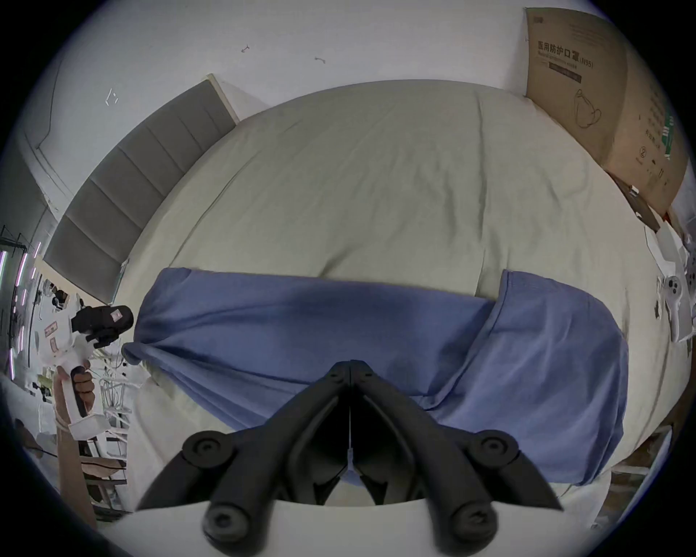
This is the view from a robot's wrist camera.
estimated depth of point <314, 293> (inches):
7.7
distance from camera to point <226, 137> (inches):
27.9
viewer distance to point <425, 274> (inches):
7.1
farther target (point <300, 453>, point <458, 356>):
point <458, 356>
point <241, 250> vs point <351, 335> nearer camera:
point <351, 335>
